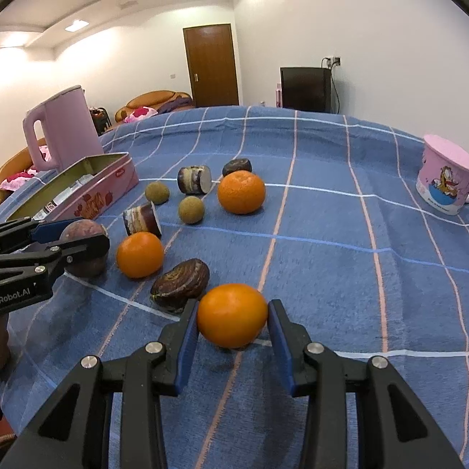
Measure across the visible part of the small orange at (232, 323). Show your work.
Physical size ≈ 3.4 cm
Endpoints: (232, 283), (232, 349)
Size in pixels = 349 − 283 = 66 px
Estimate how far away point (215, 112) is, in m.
0.37
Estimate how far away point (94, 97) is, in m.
2.85
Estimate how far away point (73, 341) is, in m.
0.12
